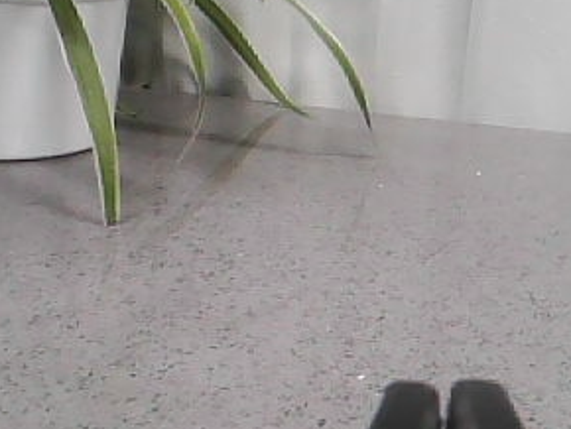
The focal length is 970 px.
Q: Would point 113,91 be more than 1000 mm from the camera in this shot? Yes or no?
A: No
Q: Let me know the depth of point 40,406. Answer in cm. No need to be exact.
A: About 38 cm from the camera.
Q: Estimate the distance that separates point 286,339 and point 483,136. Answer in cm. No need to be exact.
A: It comes to 42 cm.
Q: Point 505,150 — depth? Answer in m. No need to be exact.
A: Somewhere near 0.77 m.
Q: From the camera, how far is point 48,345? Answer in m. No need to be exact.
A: Depth: 0.43 m.
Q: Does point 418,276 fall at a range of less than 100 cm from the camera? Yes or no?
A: Yes
